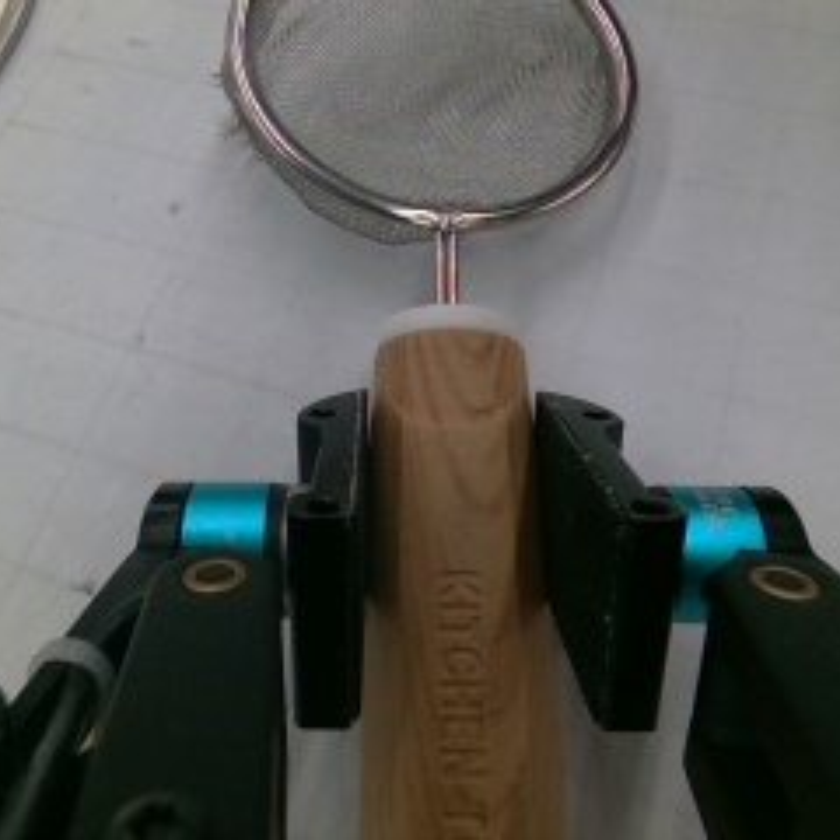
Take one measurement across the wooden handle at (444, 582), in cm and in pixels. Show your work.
Actual span ≈ 1.7 cm
Edge pixels: (379, 582), (537, 582)
Span in pixels = 537 − 379 = 158 px
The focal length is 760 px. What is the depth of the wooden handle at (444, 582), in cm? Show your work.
Distance = focal length × actual span ÷ span in pixels = 760 × 1.7 ÷ 158 = 8.2 cm
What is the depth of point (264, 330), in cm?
12.9
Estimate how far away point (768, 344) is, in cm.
12.1
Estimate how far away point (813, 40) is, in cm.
14.4
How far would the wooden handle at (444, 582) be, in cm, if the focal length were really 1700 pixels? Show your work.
Distance = focal length × actual span ÷ span in pixels = 1700 × 1.7 ÷ 158 = 18.3 cm
